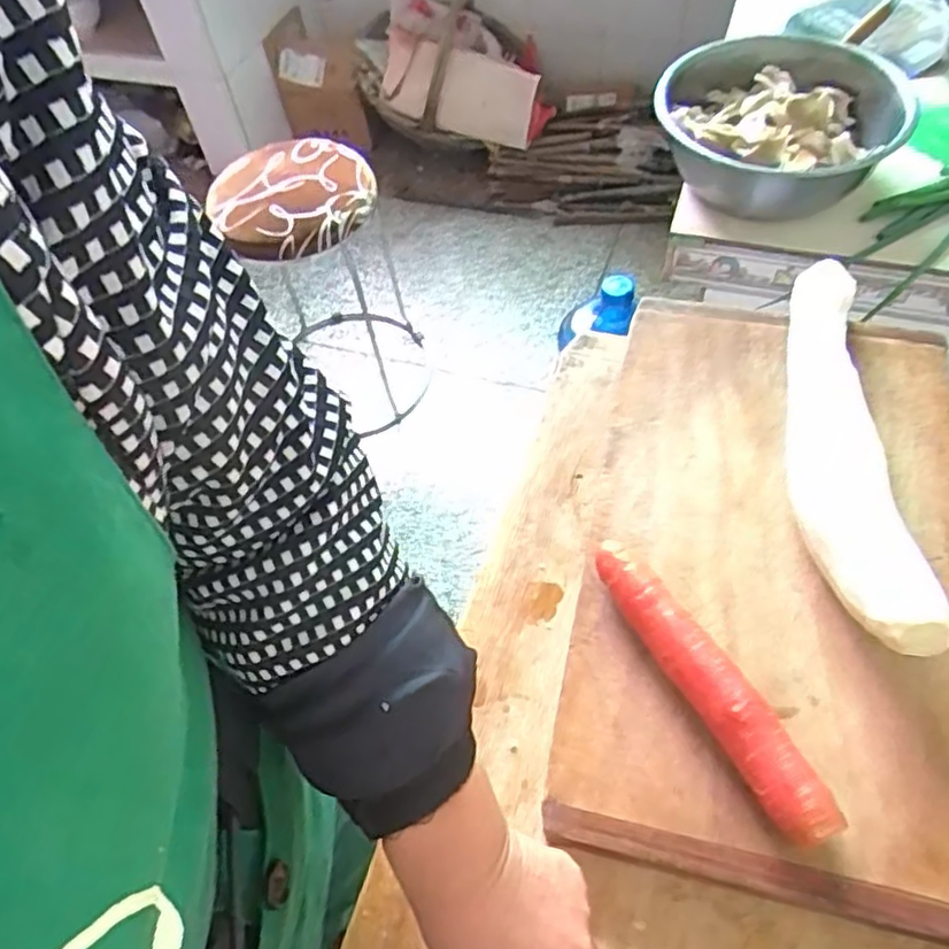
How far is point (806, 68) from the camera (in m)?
0.830
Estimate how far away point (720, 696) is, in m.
0.427
